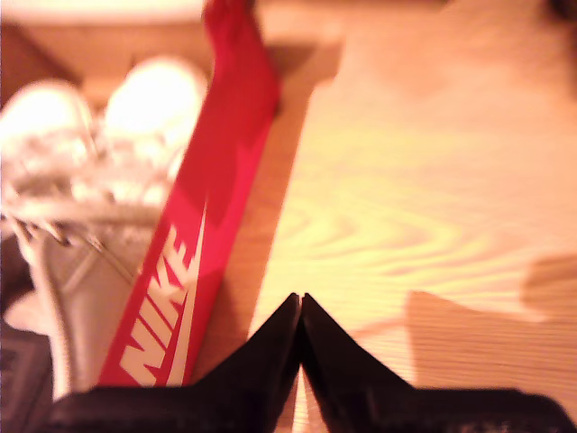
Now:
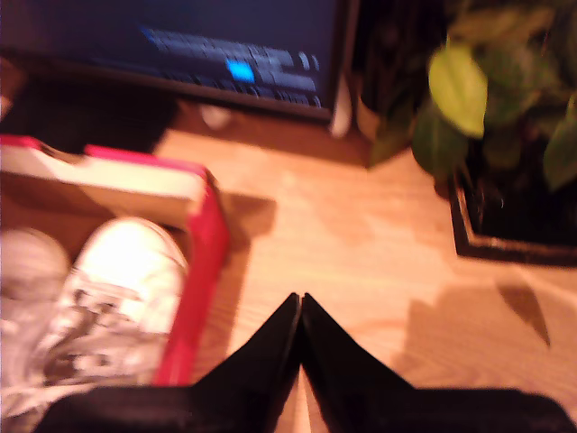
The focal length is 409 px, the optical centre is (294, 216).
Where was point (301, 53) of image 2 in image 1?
out of view
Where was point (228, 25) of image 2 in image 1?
out of view
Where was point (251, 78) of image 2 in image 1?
out of view
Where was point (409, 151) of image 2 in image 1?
out of view
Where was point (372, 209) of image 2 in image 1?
[454, 46]
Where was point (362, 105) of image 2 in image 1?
out of view
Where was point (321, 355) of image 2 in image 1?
on the gripper
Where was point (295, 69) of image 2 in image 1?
out of view
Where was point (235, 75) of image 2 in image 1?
out of view
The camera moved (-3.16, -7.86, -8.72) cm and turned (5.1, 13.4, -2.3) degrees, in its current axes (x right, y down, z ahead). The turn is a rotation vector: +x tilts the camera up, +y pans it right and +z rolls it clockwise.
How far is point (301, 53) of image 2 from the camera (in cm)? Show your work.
Match in image 1: out of view, so can't triangulate
Depth ≈ 25.5 cm
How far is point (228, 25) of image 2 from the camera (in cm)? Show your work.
Match in image 1: out of view, so can't triangulate
Depth ≈ 25.2 cm
